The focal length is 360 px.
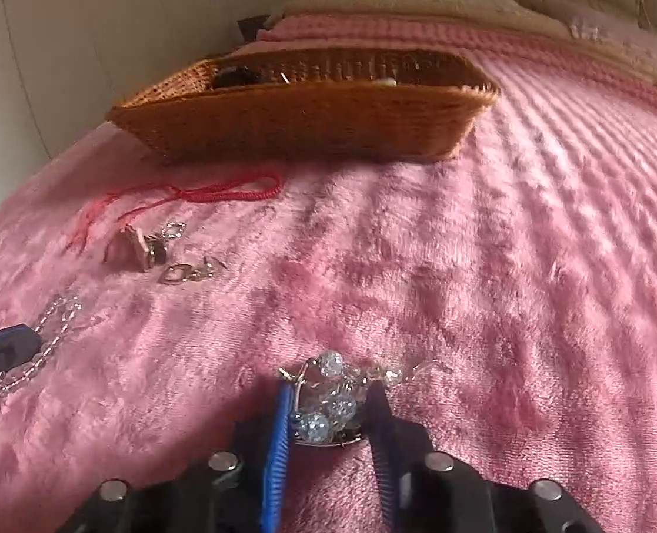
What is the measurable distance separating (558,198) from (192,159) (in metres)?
0.28

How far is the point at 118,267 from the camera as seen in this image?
0.603ft

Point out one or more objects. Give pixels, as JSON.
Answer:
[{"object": "bracelet", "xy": [49, 326]}]

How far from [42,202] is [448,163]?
14.45 inches

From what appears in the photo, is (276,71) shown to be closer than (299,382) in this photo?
No

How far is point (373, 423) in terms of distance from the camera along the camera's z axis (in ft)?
0.30

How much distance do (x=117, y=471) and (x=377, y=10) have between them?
1229 millimetres

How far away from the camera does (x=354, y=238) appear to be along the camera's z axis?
7.35 inches

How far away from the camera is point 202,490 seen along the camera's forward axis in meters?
0.06

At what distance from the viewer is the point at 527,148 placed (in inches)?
10.71

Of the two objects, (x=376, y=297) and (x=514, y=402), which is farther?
(x=376, y=297)

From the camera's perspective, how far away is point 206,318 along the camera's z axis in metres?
0.15

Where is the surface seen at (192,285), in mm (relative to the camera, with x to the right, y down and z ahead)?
(-66, 8, 168)

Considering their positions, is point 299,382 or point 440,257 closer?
point 299,382

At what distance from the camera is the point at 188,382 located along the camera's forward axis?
129 millimetres

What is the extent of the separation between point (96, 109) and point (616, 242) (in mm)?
1440

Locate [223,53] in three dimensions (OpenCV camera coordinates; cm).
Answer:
(-51.9, -108.4, 154.6)

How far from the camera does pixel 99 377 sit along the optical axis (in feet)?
0.43
